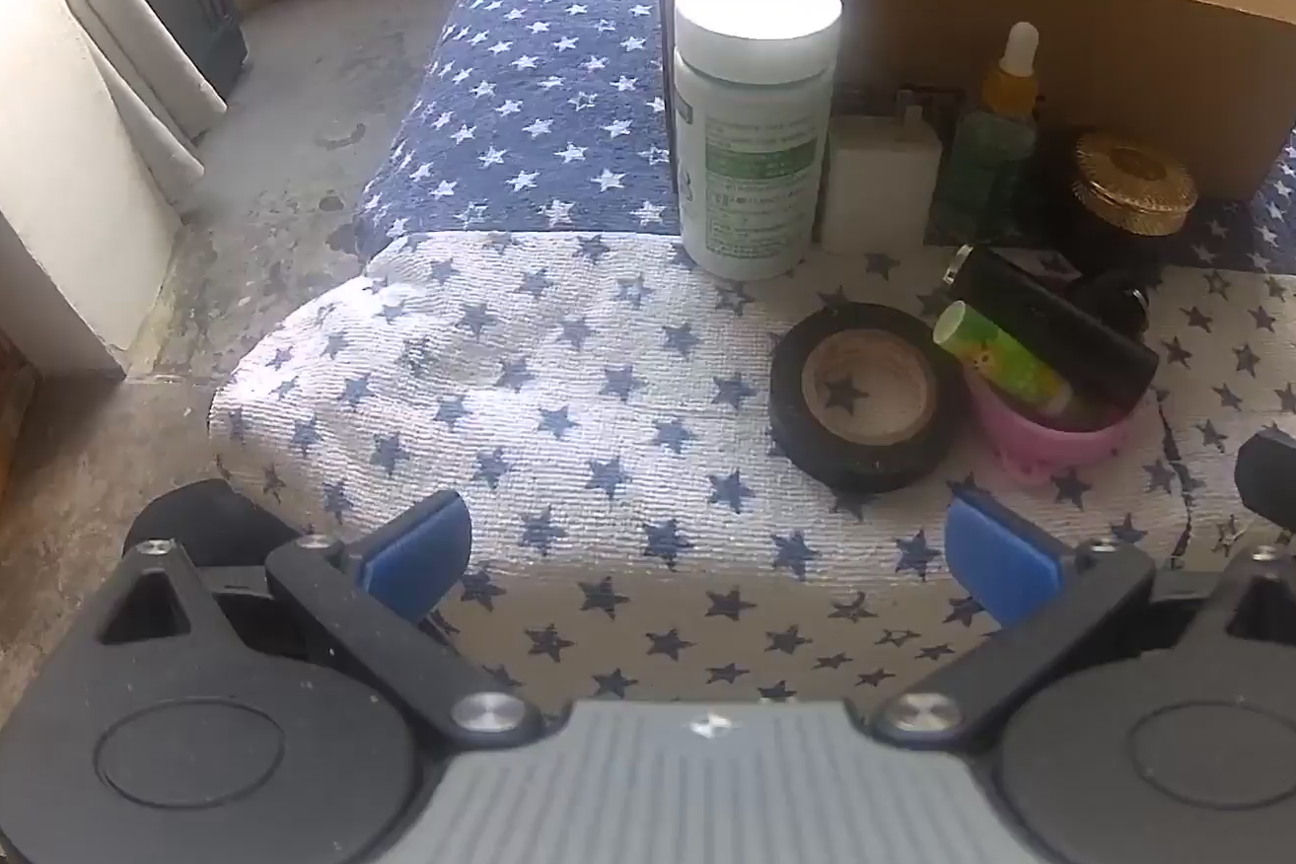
If x were measured leftward from the right edge, which of the green tube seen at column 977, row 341 and the image centre would have the higher x, the object or the centre?
A: the centre B: the object
=> A
If the tape were slid sideways to the nearer side edge of the photo, which edge would it reach, left or right?
A: left B: right
=> B
